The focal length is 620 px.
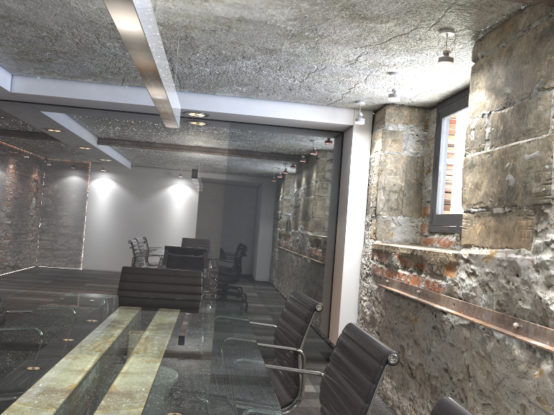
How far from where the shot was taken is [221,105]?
4.95 metres

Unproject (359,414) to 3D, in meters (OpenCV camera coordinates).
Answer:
(0.21, 0.53, 1.58)

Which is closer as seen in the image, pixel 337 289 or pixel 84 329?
pixel 84 329

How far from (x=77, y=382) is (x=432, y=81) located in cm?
313

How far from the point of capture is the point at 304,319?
2.55m

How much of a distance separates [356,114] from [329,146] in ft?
1.53

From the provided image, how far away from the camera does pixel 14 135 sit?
5.18 m

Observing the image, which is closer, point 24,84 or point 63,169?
point 24,84

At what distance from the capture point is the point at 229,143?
5.33 m

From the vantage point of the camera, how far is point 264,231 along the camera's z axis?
5.35m

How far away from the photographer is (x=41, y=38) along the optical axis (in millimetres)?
3727

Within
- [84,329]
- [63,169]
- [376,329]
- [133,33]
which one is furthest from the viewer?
[63,169]

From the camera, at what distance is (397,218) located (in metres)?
4.75

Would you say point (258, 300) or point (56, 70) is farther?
point (258, 300)

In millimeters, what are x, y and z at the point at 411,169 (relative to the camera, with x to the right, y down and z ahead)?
(1034, -296, 4755)

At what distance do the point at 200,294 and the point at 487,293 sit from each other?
1.67 m

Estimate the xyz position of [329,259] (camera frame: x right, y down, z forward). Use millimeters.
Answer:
(458, 451, 5400)

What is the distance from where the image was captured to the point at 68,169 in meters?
5.22

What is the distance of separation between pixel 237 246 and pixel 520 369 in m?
3.21

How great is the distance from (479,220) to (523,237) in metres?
0.44

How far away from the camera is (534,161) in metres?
2.41

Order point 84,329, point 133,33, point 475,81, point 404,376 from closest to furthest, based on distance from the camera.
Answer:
1. point 133,33
2. point 84,329
3. point 475,81
4. point 404,376

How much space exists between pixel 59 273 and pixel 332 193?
2.40 meters
